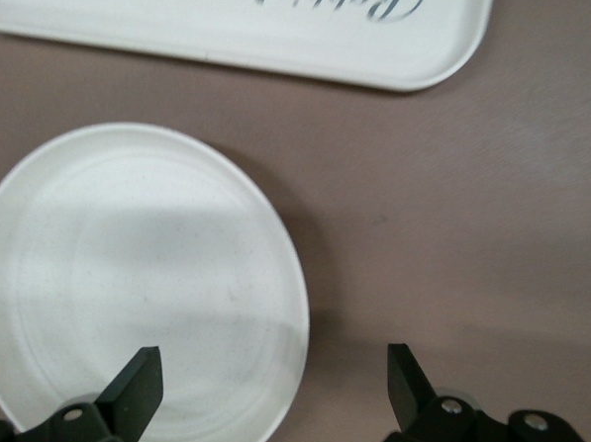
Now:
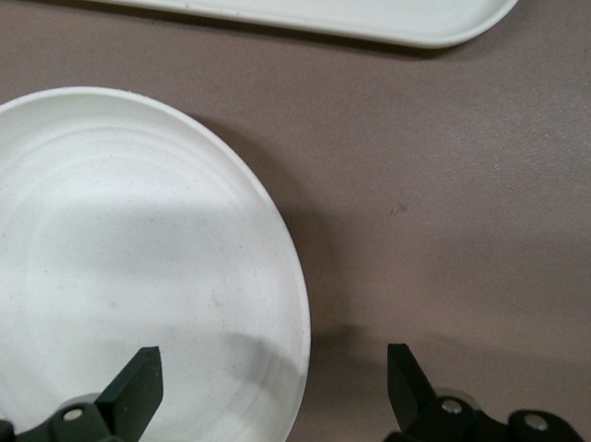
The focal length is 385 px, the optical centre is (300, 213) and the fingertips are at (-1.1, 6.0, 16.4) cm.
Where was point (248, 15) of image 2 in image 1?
[257, 64]
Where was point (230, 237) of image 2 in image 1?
[242, 243]
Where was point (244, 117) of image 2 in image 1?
[252, 144]
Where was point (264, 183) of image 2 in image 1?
[270, 198]
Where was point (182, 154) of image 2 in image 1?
[202, 176]
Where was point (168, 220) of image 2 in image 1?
[191, 229]
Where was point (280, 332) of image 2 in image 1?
[284, 321]
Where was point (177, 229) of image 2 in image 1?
[198, 237]
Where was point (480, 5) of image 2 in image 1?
[444, 55]
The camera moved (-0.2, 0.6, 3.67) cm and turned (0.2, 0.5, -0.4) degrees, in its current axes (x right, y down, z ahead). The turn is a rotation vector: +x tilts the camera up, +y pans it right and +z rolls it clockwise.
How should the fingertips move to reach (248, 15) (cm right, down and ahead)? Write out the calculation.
Match in image 1: (257, 64)
Lens distortion: small
Without the rotation = (257, 64) rotated by (-0.2, -0.5, 0.4) degrees = (255, 65)
Parallax in y = 65 - 15 = 50 px
Pixels from centre = 65 - 213 = -148 px
Depth = (focal length * move down - pixels from centre * move ahead) / parallax = (385 * 0.6 - (-148) * 3.67) / 50 = (231 - (-543.16)) / 50 = 774.16 / 50 = 15.5 cm
Right of the camera = (x - centre x) * depth / focal length = (248 - 300) * 15.5 / 385 = -2.1 cm
Down from the camera = (y - centre y) * depth / focal length = (15 - 213) * 15.5 / 385 = -8.0 cm
Offset = (right, down, depth) - fingertips = (-2.1, -8.0, 15.5) - (-1.1, 6.0, 16.4) = (-1.0, -14.0, -0.9) cm
Between the fingers? no
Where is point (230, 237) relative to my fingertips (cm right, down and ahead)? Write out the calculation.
Match in image 1: (242, 243)
Lens distortion: small
Without the rotation = (242, 243) rotated by (-0.2, -0.5, 0.4) degrees = (238, 244)
Parallax in x = 238 - 230 = 8 px, too small to triangulate
Depth by eye ≈ 17.2 cm
Right of the camera = (x - centre x) * depth / focal length = (230 - 300) * 17.2 / 385 = -3.1 cm
Down from the camera = (y - centre y) * depth / focal length = (237 - 213) * 17.2 / 385 = 1.1 cm
Offset = (right, down, depth) - fingertips = (-3.1, 1.1, 17.2) - (-1.1, 6.0, 16.4) = (-2.0, -4.9, 0.8) cm
Between the fingers? no
